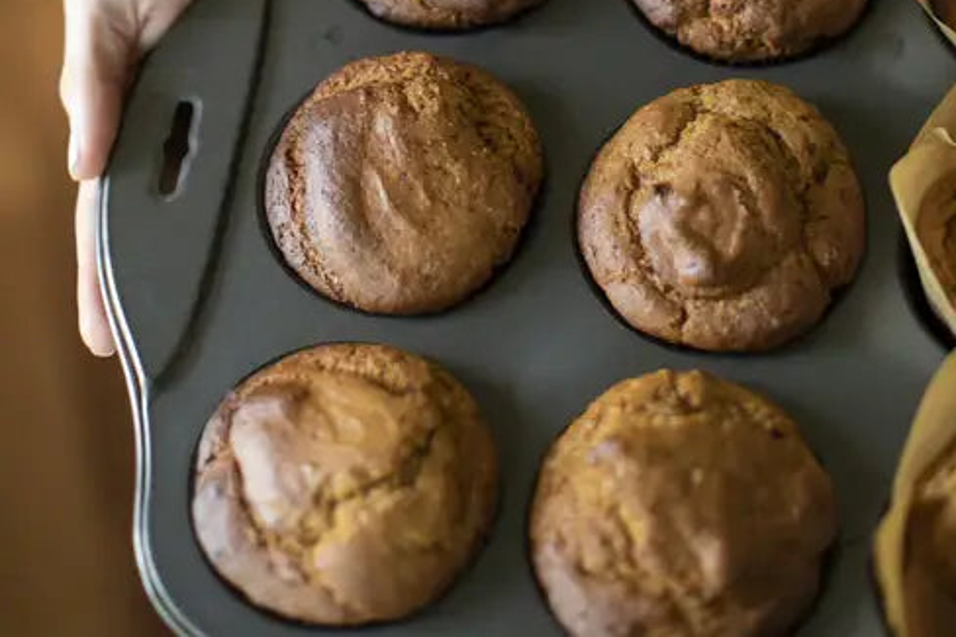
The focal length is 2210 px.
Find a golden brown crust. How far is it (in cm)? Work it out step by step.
Location: (345, 485)
Edge pixels: (196, 520), (494, 449)
Apparent span = √((494 − 196)² + (520 − 449)²) = 306 px
Actual span ≈ 7.3 cm
Distance from the camera = focal length × actual span / apparent span = 2210 × 7.3 / 306 = 52.7 cm
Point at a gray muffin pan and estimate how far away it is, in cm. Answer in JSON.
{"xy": [545, 291], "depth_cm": 56.5}
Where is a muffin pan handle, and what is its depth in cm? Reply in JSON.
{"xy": [200, 179], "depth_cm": 58.2}
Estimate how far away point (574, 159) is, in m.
0.585
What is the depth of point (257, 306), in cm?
56.4
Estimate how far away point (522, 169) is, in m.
0.576
